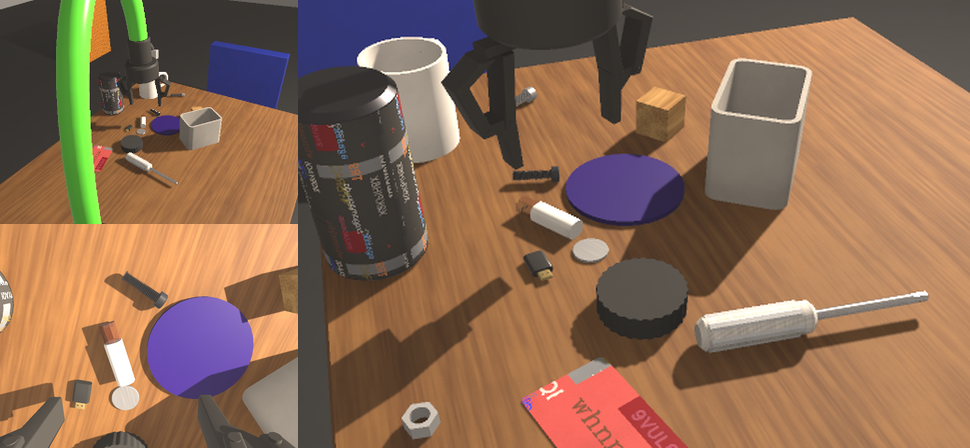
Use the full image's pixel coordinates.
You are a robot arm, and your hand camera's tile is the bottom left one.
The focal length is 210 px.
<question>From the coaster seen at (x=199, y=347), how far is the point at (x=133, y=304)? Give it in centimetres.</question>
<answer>6.4 centimetres</answer>
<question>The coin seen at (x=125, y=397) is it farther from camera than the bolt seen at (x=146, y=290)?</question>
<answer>yes</answer>
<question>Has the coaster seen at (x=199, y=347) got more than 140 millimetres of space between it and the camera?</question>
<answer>yes</answer>
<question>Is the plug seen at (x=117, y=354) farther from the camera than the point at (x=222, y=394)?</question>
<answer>no</answer>
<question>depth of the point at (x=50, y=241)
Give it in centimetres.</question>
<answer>15.1 centimetres</answer>
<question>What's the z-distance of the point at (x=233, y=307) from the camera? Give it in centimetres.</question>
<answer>16.8 centimetres</answer>
